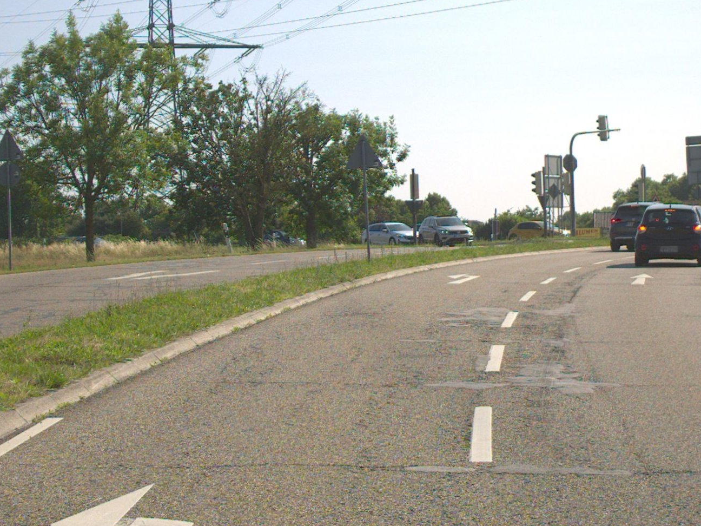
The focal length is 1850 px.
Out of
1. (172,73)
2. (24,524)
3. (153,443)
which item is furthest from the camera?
(172,73)

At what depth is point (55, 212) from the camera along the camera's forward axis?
180 ft

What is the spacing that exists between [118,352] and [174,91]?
39.0m

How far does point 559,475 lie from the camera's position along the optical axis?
10.5 m

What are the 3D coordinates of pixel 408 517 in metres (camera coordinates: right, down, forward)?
(0.28, 1.24, 9.12)

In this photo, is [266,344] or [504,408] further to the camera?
[266,344]

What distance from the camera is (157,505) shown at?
9.59 meters

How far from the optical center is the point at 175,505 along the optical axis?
9474 mm

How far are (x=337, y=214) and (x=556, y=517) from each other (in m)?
61.6

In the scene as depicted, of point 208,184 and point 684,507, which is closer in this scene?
point 684,507

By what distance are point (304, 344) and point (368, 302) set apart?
848 centimetres

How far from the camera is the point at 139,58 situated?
52.8m

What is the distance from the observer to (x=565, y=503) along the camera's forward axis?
9.63 metres

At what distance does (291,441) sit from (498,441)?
1.35 metres

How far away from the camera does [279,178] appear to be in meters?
66.2

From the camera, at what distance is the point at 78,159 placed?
5354cm

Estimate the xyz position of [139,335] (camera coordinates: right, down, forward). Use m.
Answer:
(-2.14, 0.73, 18.86)

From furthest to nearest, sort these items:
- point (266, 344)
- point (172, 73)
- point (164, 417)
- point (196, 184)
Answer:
1. point (196, 184)
2. point (172, 73)
3. point (266, 344)
4. point (164, 417)

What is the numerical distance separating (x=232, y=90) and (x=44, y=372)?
50280 millimetres

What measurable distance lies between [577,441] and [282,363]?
5.94m

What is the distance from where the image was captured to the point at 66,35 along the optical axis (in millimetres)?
52560

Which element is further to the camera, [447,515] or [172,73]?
[172,73]

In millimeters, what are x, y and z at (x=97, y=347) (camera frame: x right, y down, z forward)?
(-2346, 773, 17154)
